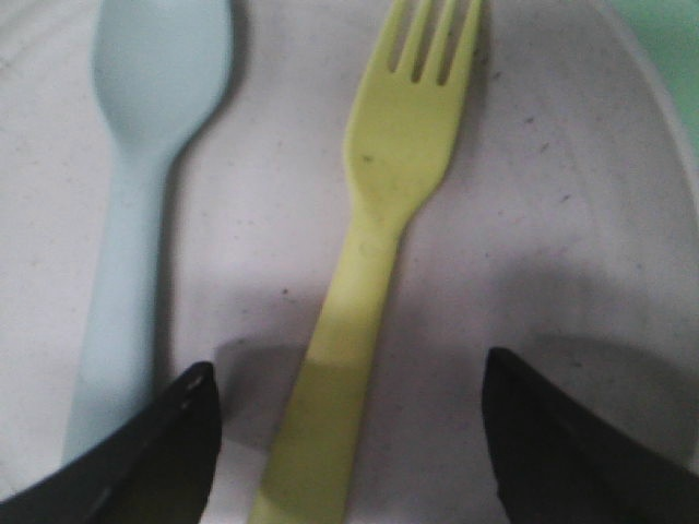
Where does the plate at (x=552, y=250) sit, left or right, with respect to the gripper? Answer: The plate? right.
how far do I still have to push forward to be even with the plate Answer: 2.5 centimetres from the fingertips.
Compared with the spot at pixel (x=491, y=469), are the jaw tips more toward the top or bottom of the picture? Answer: The jaw tips are nearer the top of the picture than the spot at pixel (x=491, y=469).
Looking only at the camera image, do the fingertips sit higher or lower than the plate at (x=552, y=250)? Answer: The fingertips are lower in the camera image.
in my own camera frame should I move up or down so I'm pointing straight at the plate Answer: Nudge it up.
